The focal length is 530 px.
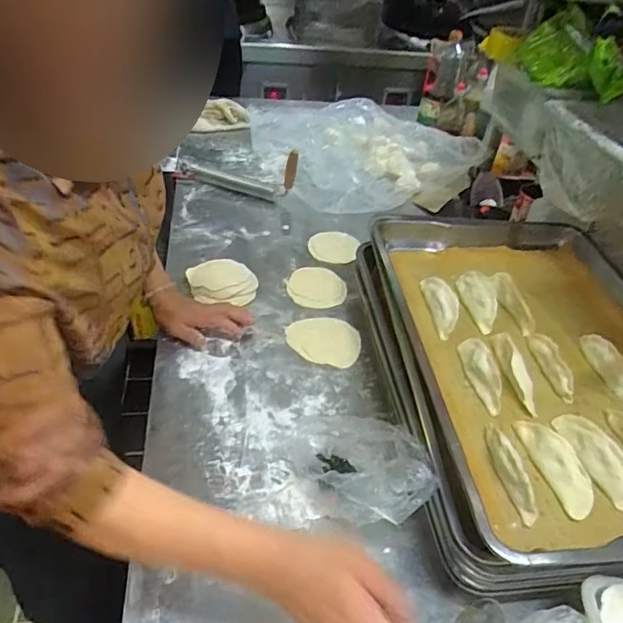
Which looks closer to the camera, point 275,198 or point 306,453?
point 306,453

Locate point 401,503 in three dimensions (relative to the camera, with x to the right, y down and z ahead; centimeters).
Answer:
(9.6, 20.6, 57.2)

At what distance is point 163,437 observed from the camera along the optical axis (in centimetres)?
70.3

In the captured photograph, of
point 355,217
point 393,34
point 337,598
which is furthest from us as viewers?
point 393,34

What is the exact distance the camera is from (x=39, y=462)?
405 millimetres

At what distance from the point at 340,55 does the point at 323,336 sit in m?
1.665

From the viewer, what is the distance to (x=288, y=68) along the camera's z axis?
2134 mm

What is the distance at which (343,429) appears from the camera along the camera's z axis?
66.4cm

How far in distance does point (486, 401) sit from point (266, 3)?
2518 mm

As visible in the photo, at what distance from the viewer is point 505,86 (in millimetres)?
1024

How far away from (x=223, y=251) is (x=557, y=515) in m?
0.711

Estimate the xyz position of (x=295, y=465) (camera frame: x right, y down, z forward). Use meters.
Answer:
(-0.020, 0.197, 0.678)

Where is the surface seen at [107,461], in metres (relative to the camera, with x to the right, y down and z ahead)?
(-0.163, 0.120, 0.425)

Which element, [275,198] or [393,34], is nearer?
[275,198]

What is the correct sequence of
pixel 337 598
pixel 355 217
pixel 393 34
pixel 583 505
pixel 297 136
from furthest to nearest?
pixel 393 34, pixel 297 136, pixel 355 217, pixel 583 505, pixel 337 598

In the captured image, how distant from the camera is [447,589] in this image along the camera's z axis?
594 mm

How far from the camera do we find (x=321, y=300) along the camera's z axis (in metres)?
0.939

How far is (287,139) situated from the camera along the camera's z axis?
1393mm

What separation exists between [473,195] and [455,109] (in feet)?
0.898

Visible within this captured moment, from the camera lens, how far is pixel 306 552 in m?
0.394

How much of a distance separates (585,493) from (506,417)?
139mm

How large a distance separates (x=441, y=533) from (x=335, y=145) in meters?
0.993
